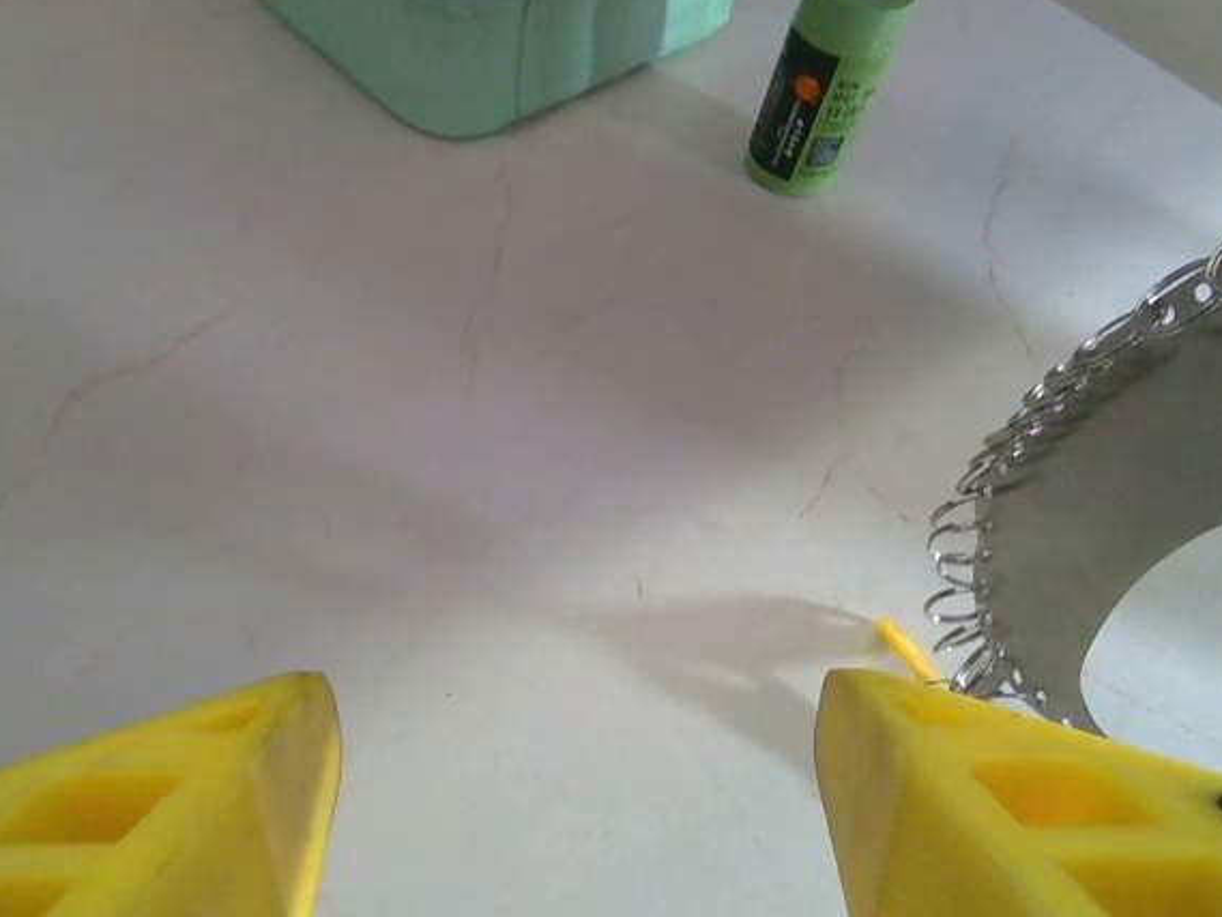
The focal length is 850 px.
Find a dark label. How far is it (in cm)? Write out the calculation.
Pixel: (804, 74)
Edges: (765, 169), (814, 47)
Apparent size = sqrt((814 - 765)**2 + (169 - 47)**2) = 131 px
True size ~ 6.7 cm
Depth = focal length * true size / apparent size = 850 * 6.7 / 131 = 43.5 cm
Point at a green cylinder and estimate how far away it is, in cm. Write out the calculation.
Pixel: (851, 20)
Edges: (780, 59), (875, 93)
Apparent size = sqrt((875 - 780)**2 + (93 - 59)**2) = 101 px
True size ~ 4.8 cm
Depth = focal length * true size / apparent size = 850 * 4.8 / 101 = 40.4 cm
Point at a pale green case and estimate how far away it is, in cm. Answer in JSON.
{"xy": [473, 5], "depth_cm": 38.4}
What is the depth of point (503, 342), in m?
0.369
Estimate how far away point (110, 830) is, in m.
0.074
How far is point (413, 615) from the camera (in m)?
0.294
